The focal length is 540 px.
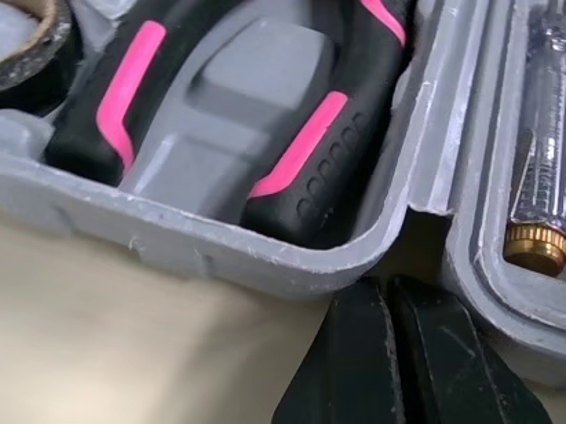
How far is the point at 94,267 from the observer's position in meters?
0.098

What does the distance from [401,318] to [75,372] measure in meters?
0.053

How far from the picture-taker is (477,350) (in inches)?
2.73

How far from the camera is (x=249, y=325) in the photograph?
9.4 cm

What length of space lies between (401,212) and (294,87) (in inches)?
1.56

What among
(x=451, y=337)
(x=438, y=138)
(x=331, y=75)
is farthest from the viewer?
(x=331, y=75)

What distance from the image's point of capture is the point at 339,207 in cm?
9.5

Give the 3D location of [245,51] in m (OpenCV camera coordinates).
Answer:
(-0.007, -0.033, 0.114)

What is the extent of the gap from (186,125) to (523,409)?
7.9 centimetres

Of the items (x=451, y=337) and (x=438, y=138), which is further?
(x=438, y=138)

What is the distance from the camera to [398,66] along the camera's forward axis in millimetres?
109

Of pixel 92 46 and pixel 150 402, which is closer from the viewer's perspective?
pixel 150 402

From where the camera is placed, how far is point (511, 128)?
0.321 ft

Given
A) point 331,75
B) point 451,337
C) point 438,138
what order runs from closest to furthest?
point 451,337 → point 438,138 → point 331,75

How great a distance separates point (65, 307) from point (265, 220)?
3.8cm

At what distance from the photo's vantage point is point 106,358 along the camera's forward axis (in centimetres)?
9.0

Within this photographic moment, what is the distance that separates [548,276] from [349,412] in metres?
0.052

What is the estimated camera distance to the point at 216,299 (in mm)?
96

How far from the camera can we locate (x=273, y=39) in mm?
116

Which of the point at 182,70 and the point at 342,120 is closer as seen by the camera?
the point at 342,120

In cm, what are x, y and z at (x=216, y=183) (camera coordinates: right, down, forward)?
(-1.2, -0.5, 10.3)

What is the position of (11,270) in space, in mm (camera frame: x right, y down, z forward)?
(-46, 10, 97)

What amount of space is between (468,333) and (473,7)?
7.6 cm
